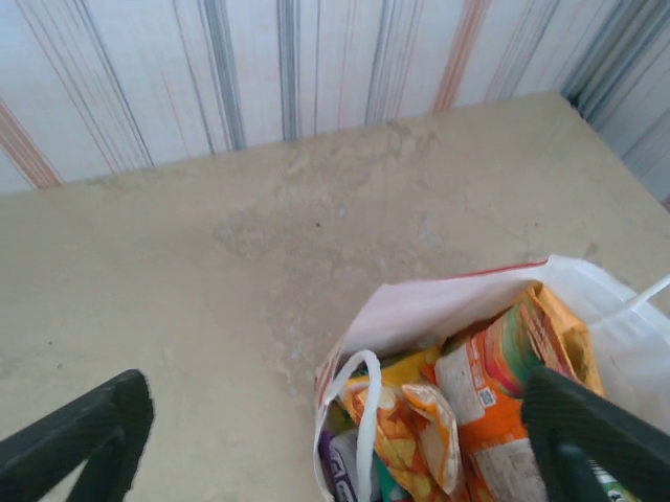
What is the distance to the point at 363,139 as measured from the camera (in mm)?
652

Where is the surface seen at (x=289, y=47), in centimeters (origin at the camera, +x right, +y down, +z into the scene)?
(-5.2, -25.5, 51.5)

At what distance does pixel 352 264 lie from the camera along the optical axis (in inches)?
20.99

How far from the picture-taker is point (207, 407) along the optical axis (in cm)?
43.1

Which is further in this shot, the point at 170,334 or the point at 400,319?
the point at 170,334

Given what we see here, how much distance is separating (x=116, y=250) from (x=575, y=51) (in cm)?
78.7

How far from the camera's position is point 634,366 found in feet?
0.863

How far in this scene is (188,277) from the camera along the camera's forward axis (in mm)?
509

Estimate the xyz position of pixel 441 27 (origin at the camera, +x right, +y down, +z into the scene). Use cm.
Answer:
(15.4, -30.7, 56.3)

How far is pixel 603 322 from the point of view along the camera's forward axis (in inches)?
10.60

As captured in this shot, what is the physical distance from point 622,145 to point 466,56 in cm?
34.8

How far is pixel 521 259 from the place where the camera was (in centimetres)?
55.2

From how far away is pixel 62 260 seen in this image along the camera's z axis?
510 millimetres

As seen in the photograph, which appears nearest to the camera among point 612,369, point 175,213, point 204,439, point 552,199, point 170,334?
point 612,369

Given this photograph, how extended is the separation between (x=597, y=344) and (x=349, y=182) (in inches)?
15.60

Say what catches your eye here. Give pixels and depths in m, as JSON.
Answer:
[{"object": "bag", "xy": [461, 303], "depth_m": 0.294}]

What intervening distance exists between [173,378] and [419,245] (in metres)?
0.345

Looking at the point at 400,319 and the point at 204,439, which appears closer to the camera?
the point at 400,319
